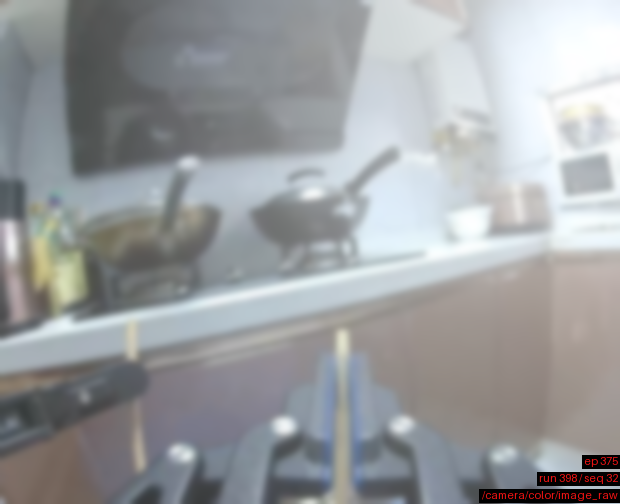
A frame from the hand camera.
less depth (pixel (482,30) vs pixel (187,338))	pixel (187,338)
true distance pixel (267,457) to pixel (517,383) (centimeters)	92
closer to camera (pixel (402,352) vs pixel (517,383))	pixel (402,352)
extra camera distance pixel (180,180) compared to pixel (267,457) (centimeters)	36
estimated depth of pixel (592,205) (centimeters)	100
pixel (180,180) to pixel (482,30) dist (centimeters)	184
